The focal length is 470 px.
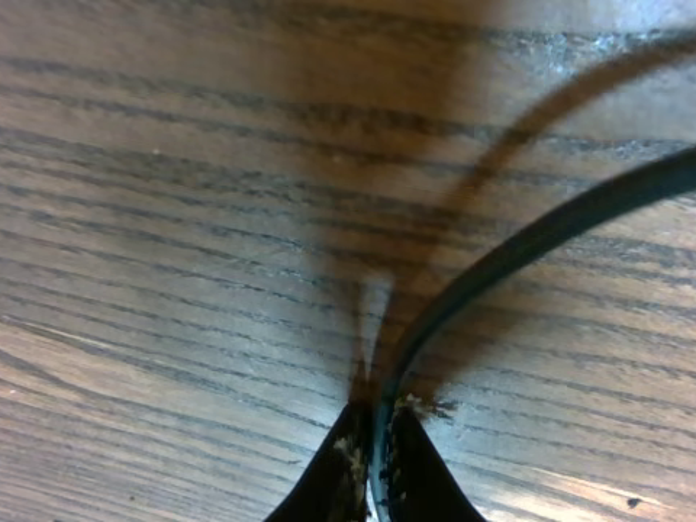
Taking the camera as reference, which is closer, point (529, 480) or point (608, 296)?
point (608, 296)

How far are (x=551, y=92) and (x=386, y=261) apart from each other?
3.5 cm

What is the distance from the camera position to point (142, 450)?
0.368 ft

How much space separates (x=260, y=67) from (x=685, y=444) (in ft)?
0.339

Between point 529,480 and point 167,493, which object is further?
point 167,493

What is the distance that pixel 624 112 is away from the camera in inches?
2.39

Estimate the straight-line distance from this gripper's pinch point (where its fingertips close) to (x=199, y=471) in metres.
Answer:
0.048

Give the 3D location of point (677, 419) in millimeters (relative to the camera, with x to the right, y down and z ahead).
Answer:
(63, 30, 85)

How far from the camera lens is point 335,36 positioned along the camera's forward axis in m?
0.062

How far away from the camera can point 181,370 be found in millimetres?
97

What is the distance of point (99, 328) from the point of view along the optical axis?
9.5 cm

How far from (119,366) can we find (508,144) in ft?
0.281

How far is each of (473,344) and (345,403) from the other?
29 millimetres

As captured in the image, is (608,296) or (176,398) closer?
(608,296)

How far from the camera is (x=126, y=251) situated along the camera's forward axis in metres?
0.084

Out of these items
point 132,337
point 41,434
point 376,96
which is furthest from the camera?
point 41,434

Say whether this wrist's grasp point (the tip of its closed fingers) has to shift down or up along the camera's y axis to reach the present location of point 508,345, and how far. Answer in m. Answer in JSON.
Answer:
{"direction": "up", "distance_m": 0.019}

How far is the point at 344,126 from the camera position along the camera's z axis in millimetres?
68

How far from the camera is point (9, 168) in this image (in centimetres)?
8.0

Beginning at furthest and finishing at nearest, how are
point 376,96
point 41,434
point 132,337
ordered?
point 41,434 → point 132,337 → point 376,96

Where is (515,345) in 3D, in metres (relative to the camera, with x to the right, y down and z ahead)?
(0.030, 0.015, 0.082)

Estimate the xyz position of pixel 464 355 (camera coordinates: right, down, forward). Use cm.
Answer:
(2.1, 1.7, 8.4)

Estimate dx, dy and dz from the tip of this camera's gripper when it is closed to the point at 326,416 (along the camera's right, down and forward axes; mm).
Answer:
(-10, -2, 3)

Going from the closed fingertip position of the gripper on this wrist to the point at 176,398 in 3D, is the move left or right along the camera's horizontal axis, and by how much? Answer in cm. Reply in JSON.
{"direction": "left", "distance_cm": 4.2}

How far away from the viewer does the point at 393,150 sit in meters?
0.068

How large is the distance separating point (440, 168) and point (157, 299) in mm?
56

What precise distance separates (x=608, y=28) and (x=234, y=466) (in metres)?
0.111
